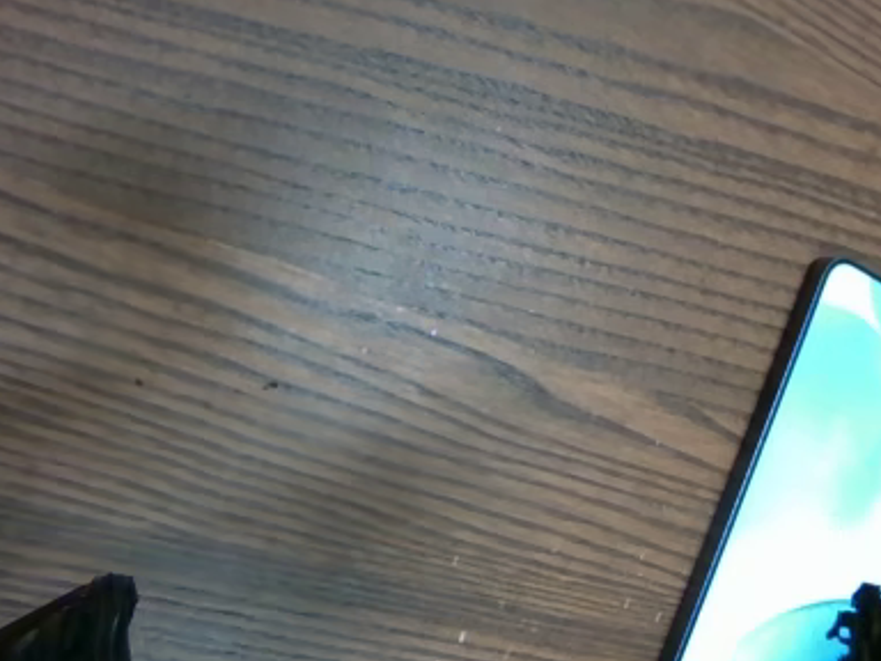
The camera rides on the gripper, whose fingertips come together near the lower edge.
[request] How far is it from the fingertips to the phone?
[reply] 18.3 centimetres.
